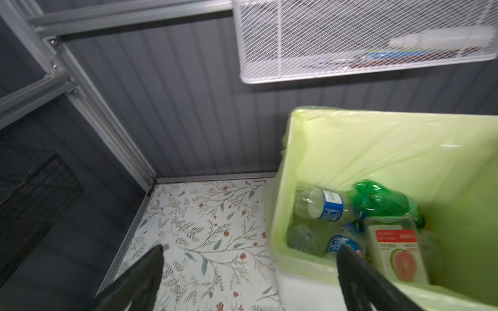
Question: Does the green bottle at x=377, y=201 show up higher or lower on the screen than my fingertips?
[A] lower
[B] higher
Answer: B

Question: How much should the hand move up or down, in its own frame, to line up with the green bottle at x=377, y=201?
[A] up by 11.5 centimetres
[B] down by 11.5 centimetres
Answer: B

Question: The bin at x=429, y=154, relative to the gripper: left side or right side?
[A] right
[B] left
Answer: A

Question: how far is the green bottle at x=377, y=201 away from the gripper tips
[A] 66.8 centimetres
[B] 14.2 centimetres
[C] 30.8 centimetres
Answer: C

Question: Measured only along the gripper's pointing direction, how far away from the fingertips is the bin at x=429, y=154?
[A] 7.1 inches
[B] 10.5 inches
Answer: A

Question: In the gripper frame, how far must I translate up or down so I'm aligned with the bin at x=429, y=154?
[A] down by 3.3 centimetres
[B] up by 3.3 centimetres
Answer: A

